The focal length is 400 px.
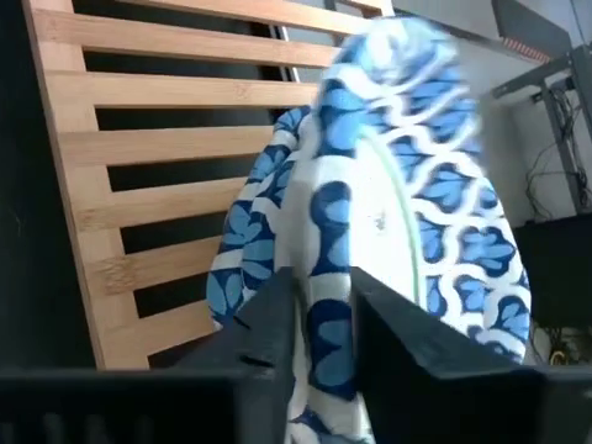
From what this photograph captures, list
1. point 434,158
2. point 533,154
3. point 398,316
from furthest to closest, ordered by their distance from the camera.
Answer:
1. point 533,154
2. point 434,158
3. point 398,316

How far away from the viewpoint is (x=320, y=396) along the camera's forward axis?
8.9cm

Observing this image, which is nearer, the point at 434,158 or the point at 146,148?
the point at 434,158

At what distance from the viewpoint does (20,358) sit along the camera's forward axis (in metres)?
0.27

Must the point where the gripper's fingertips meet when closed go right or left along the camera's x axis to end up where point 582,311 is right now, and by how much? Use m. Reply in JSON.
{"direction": "right", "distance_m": 1.485}

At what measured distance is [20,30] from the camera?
0.32 metres

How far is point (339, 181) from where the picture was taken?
0.304 feet

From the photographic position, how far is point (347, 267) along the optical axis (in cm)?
9.2

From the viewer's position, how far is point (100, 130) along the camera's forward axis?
7.26 inches

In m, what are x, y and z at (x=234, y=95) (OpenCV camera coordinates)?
(-0.032, -0.067, 0.213)

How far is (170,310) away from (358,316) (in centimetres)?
10.8

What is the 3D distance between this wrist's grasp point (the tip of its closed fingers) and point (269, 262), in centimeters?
2.1

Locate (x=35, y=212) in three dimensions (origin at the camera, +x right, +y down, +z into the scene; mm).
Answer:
(-195, -7, 296)

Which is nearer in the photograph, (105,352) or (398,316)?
(398,316)

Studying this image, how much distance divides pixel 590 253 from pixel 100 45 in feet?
7.99

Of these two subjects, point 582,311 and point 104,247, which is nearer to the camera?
point 104,247

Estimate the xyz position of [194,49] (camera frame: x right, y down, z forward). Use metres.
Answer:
(-0.052, -0.088, 0.203)

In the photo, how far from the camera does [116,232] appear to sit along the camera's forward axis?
0.17m

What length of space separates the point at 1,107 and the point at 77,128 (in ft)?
0.63

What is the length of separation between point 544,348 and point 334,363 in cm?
270.4

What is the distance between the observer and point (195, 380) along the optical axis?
36 millimetres

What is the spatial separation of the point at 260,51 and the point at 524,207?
2.68 m

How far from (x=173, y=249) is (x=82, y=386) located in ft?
0.48

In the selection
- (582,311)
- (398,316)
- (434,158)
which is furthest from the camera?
(582,311)

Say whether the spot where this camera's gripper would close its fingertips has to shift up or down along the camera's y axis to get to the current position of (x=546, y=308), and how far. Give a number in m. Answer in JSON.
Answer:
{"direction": "down", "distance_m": 0.464}

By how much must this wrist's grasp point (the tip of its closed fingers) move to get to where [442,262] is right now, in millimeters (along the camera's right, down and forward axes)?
(45, -3, 41)

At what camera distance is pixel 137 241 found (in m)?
0.18
